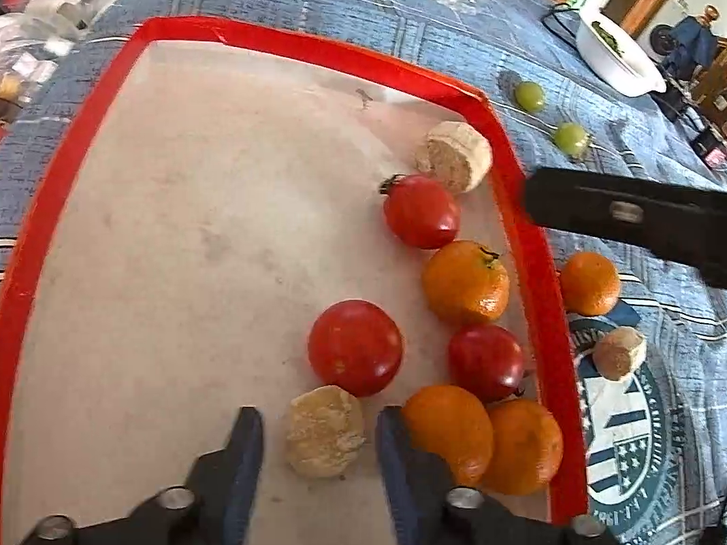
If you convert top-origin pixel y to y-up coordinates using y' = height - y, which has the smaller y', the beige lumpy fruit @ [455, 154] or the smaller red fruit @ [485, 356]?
the smaller red fruit

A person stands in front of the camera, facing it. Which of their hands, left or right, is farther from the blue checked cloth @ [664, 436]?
right

